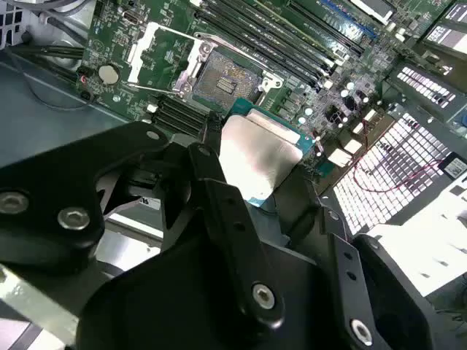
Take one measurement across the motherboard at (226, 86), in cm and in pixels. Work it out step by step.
Physical size ≈ 32.9 cm
Endpoints: (76, 86), (381, 86)
Apparent size = 381 − 76 = 305 px
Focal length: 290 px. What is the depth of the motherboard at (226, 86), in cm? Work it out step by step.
Depth = focal length × physical size / apparent size = 290 × 32.9 / 305 = 31.3 cm
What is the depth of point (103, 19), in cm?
27.5
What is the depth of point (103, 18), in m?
0.275
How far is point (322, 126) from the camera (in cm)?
33.5
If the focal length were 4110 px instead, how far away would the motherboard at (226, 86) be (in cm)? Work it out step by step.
Depth = focal length × physical size / apparent size = 4110 × 32.9 / 305 = 443.3 cm
